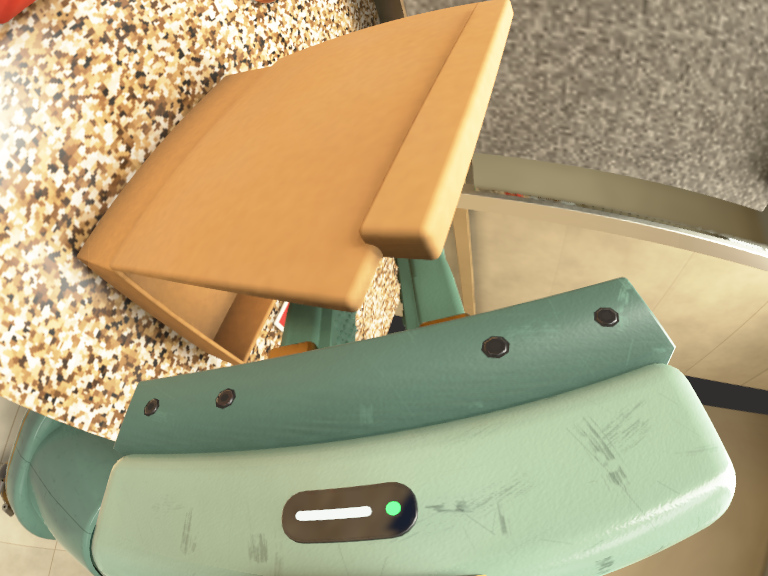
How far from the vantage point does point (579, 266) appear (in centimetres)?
82.0

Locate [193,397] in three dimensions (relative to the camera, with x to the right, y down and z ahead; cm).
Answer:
(-3.9, 2.2, 6.8)

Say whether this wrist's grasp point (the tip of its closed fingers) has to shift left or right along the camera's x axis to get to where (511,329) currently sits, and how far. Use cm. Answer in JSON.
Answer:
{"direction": "right", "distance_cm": 2.7}

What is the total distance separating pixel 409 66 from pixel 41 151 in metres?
0.20

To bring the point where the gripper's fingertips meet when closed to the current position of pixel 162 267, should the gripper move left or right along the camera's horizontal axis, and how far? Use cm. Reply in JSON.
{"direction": "left", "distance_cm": 7.4}

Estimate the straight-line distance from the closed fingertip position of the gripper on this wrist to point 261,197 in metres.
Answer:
0.05

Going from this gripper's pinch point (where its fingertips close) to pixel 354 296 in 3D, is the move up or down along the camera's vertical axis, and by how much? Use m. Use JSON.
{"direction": "down", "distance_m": 0.029}

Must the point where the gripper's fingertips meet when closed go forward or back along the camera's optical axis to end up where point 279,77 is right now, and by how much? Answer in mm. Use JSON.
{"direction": "forward", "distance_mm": 40}

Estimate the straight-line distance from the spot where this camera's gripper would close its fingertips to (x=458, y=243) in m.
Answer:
0.75

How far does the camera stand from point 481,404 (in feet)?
0.17

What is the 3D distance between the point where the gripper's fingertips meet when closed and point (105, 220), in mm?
169

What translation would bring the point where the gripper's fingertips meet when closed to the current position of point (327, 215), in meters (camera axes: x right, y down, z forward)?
(-0.009, 0.009, -0.057)

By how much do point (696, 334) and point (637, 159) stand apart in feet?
2.64

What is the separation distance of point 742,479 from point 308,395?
2066mm

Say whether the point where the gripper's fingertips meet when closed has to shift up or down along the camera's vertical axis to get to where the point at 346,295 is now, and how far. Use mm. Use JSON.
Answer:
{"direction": "down", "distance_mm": 29}

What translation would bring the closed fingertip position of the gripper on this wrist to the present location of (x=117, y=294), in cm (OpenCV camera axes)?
(-17.4, 3.2, 6.0)

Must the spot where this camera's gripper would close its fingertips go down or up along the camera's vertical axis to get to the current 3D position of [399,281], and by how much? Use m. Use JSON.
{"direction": "down", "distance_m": 0.026}

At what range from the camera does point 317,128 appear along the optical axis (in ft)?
0.41

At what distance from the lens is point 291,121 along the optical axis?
0.14 metres

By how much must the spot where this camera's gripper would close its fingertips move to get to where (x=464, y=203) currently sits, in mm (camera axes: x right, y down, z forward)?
(148, -123, 500)
